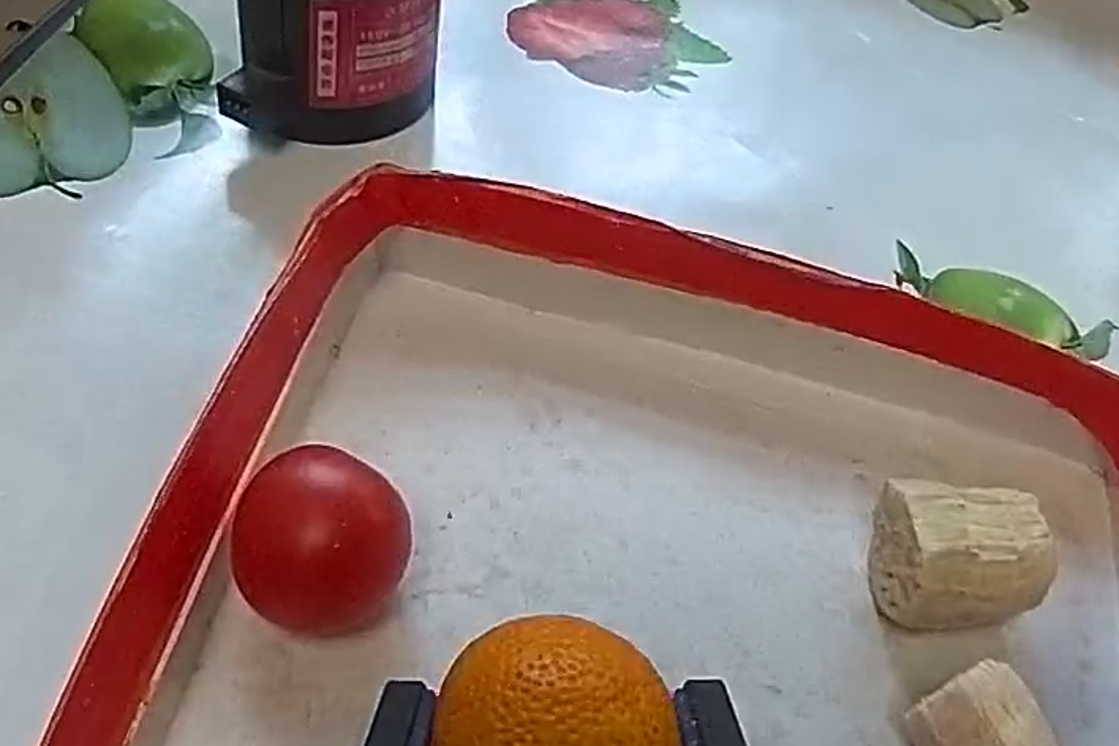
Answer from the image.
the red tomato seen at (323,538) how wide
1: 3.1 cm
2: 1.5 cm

1

